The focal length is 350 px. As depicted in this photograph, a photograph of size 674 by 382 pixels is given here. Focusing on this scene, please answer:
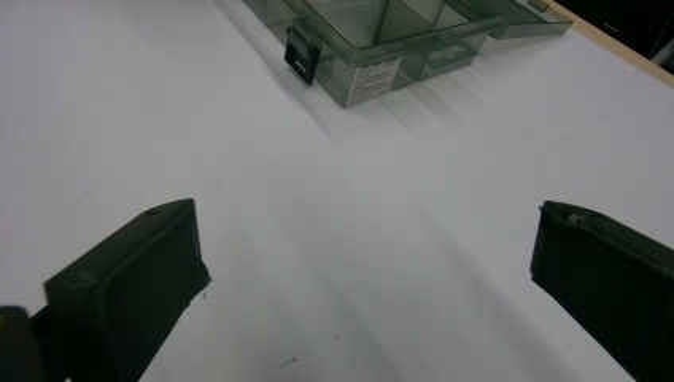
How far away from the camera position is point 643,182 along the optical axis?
224mm

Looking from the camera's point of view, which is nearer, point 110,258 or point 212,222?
point 110,258

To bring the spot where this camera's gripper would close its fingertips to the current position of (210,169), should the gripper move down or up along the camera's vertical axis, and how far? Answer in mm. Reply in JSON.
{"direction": "up", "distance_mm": 19}

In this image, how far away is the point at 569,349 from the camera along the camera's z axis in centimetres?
15.1

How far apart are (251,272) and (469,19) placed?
23.7 centimetres

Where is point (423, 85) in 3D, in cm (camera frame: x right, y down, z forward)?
(6.1, -7.4, 24.0)

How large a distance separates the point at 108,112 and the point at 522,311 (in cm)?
22.7

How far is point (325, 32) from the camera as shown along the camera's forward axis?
0.188 m

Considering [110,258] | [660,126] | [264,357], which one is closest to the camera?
[110,258]

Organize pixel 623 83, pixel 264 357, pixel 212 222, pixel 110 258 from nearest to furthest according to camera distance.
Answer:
pixel 110 258, pixel 264 357, pixel 212 222, pixel 623 83

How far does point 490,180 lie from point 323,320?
0.127m

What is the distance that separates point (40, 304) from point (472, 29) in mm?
263

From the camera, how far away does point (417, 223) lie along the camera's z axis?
174 millimetres

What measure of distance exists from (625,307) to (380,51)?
6.21 inches

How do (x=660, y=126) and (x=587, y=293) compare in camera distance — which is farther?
(x=660, y=126)

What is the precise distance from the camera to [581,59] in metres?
0.302

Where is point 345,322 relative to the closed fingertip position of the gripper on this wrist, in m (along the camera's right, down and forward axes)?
(-0.005, 0.045, 0.028)

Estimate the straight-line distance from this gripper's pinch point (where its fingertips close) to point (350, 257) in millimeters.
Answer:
50

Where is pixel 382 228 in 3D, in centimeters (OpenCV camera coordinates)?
(2.3, 1.8, 16.9)

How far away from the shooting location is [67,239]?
5.48 inches

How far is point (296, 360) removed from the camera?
12.9 cm

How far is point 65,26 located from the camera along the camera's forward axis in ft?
0.690

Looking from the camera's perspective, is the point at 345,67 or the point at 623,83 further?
the point at 623,83

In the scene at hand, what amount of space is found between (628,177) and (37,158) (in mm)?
335

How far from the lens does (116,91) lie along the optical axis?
0.618 ft

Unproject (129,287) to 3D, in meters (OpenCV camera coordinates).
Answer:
(-0.038, 0.017, 0.062)

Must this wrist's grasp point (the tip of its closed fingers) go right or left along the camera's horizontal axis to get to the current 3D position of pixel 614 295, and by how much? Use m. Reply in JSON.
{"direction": "right", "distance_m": 0.049}
